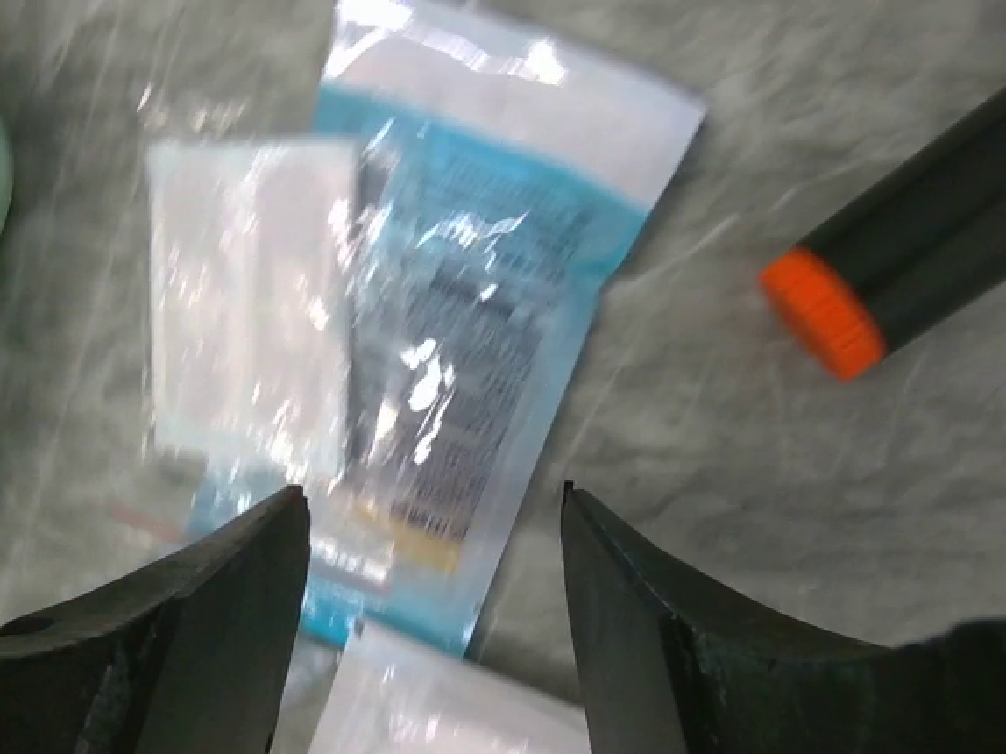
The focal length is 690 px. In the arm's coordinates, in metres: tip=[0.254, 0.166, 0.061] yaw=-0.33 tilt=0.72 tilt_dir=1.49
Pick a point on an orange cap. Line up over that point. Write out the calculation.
Orange cap: pixel (814, 298)
Going straight down, the gripper lands at: (478, 453)
Error right in the picture: about 0.078 m
Error up in the picture: about 0.043 m
Picture right, in the arm's axes = (cos(yaw), sin(yaw)) = (cos(-0.33), sin(-0.33)) = (0.946, -0.324)
Picture up, in the arm's axes = (-sin(yaw), cos(yaw)) = (0.324, 0.946)
Move = error right * picture right + error up * picture up = 0.078 * (0.946, -0.324) + 0.043 * (0.324, 0.946) = (0.088, 0.015) m
Goal = tip + move = (0.254, 0.166) + (0.088, 0.015) = (0.342, 0.181) m
Distance to move = sqrt(0.088^2 + 0.015^2) = 0.089 m
Already lined up (within 0.02 m)? 0.089 >= 0.02, so no
